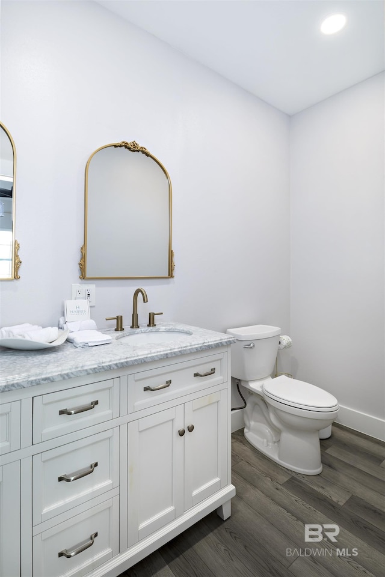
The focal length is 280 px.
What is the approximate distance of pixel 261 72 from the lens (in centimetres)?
206

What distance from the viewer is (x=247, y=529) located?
52.3 inches

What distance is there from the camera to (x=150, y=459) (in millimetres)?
1106

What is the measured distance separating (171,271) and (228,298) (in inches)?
22.5

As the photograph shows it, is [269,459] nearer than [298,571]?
No

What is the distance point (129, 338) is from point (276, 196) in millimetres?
1854

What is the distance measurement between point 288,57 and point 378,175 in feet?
3.47

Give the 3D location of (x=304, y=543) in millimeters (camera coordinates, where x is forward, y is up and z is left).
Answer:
(1262, -1157, -509)

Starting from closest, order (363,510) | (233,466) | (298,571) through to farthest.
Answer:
1. (298,571)
2. (363,510)
3. (233,466)

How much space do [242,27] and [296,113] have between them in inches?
44.2

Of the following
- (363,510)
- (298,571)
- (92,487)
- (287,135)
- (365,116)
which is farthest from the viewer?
(287,135)

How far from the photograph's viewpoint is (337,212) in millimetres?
2326

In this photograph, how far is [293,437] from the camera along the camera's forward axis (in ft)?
5.76

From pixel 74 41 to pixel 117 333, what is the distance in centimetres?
153

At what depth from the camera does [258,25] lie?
167cm

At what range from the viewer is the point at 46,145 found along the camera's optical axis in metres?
1.35

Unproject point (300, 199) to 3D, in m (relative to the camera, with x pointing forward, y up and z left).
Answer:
(2.58, 0.83, -1.00)

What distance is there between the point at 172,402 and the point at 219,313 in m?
0.99

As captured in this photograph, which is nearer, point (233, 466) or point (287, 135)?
point (233, 466)

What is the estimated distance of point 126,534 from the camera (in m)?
1.05

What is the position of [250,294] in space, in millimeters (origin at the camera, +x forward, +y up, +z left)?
(2301, -50, -480)

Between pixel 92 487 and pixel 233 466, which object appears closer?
pixel 92 487

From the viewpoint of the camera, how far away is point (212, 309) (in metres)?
2.03
